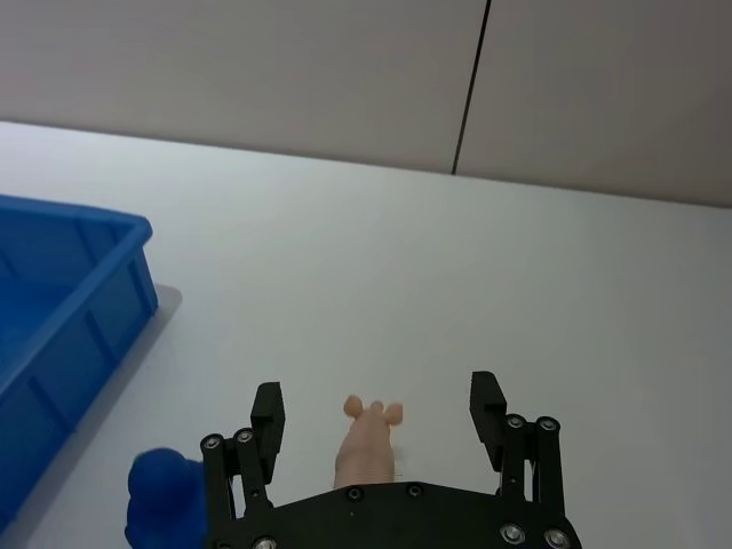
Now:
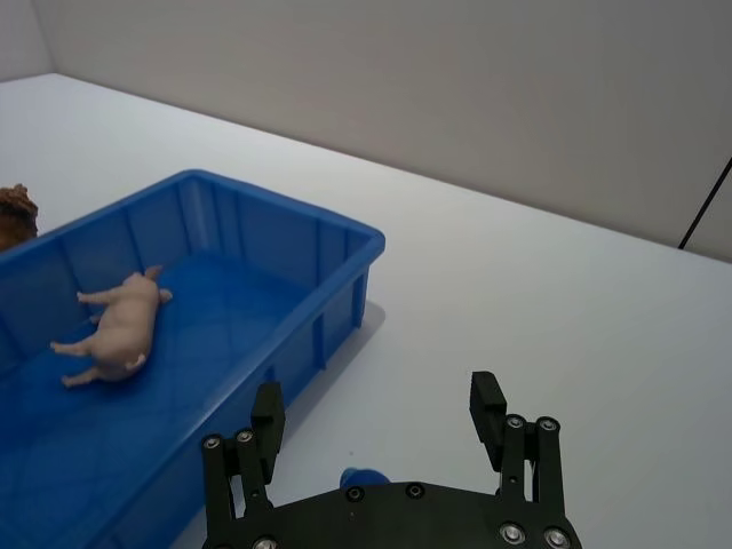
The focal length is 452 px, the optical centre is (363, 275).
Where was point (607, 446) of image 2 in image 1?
[391, 358]
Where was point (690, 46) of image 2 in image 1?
out of view
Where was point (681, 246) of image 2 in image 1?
[453, 172]
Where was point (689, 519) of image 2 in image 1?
[451, 395]
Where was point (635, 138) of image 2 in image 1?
[390, 82]
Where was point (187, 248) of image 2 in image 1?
out of view
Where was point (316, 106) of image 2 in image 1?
[76, 89]
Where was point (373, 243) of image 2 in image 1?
[136, 230]
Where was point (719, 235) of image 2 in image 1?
[475, 156]
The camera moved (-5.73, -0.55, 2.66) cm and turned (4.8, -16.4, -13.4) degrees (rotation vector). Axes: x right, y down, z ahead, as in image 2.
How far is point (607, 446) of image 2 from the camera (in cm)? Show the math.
Match in image 1: (391, 358)
Lens distortion: small
Without the rotation = (391, 358) rotated by (-4.8, 16.4, 13.4) degrees = (501, 424)
Parallax in x = 501 - 607 = -106 px
Pixels from centre = 501 - 363 = 138 px
Depth = (focal length · move right - pixels from centre · move ahead) / parallax = (452 · (-5.73) - 138 · 2.66) / (-106) = (-2589.96 - 367.08) / (-106) = -2957.04 / (-106) = 27.9 cm
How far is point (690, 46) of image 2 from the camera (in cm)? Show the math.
Match in image 1: out of view, so can't triangulate
Depth ≈ 37.3 cm
